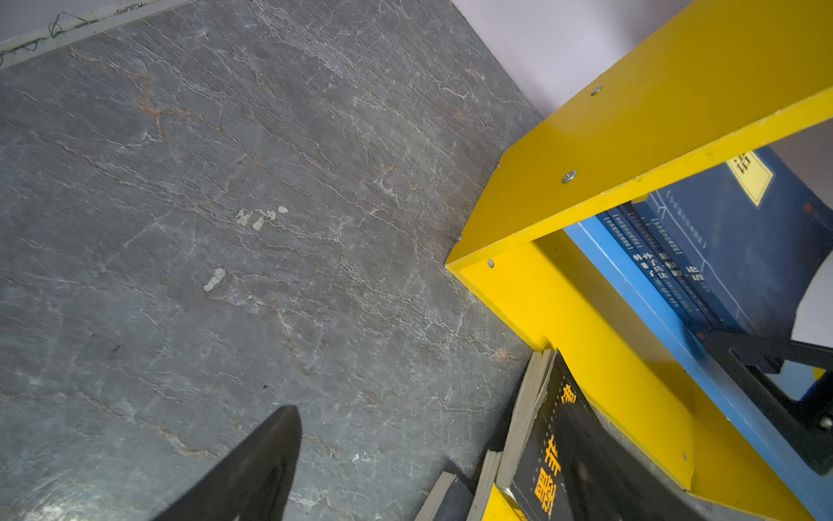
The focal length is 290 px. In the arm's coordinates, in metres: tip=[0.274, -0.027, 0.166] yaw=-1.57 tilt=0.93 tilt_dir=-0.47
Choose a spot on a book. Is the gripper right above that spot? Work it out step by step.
Book: at (447, 505)
Spot straight below the gripper: (309, 390)
Offset right in the picture ≈ 0.110 m
Offset up in the picture ≈ -0.082 m
Picture right, in the arm's axes = (cos(yaw), sin(yaw)) = (cos(-1.57), sin(-1.57)) = (0.001, -1.000)
Picture up, in the arm's axes = (-sin(yaw), cos(yaw)) = (1.000, 0.001)
Move = offset right × picture right + offset up × picture up = 0.110 × (0.001, -1.000) + (-0.082) × (1.000, 0.001) = (-0.082, -0.110) m
New position = tip + move = (0.274, -0.027) + (-0.082, -0.110) = (0.192, -0.137) m
Distance to move = √((-0.082)² + (-0.110)²) = 0.137 m
Lined up (within 0.02 m)? 0.137 ≥ 0.02, so no
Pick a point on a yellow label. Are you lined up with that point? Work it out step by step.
Yellow label: at (750, 170)
Spot straight below the gripper: (309, 390)
Offset right in the picture ≈ 0.270 m
Offset up in the picture ≈ 0.152 m
Picture right, in the arm's axes = (cos(yaw), sin(yaw)) = (cos(-1.57), sin(-1.57)) = (0.001, -1.000)
Picture up, in the arm's axes = (-sin(yaw), cos(yaw)) = (1.000, 0.001)
Move = offset right × picture right + offset up × picture up = 0.270 × (0.001, -1.000) + 0.152 × (1.000, 0.001) = (0.152, -0.270) m
New position = tip + move = (0.274, -0.027) + (0.152, -0.270) = (0.426, -0.297) m
Distance to move = √(0.152² + (-0.270)²) = 0.310 m
Lined up (within 0.02 m)? 0.310 ≥ 0.02, so no
